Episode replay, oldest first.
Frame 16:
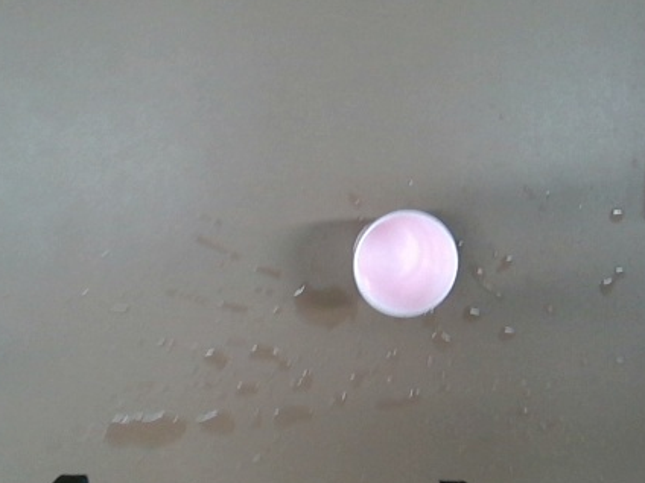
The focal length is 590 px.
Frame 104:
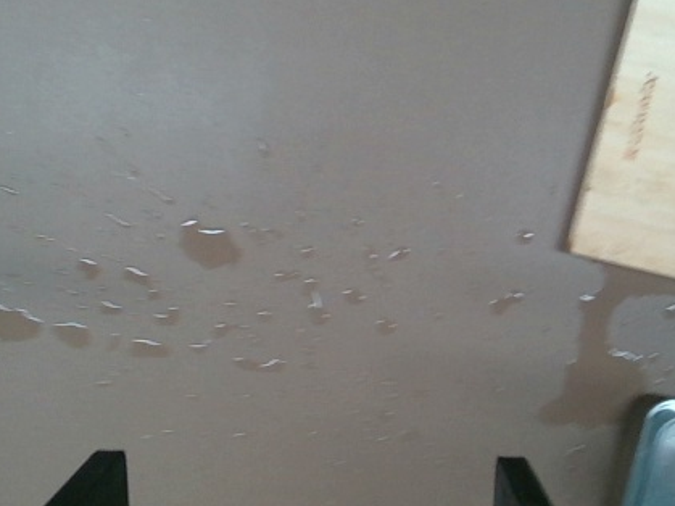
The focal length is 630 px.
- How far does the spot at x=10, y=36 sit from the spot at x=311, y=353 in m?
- 0.370 m
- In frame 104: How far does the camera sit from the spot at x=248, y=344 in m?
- 0.549 m
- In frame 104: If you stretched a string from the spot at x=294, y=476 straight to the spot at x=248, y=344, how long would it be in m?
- 0.128 m
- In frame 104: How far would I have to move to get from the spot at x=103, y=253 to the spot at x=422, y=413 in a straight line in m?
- 0.312 m
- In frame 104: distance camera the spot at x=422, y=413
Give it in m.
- 0.550 m
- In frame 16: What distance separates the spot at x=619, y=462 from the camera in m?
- 0.558 m
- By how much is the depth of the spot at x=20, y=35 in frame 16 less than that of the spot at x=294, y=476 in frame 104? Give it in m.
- 0.083 m
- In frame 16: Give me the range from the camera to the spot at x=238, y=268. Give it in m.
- 0.511 m
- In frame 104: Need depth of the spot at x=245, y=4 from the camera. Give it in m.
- 0.515 m
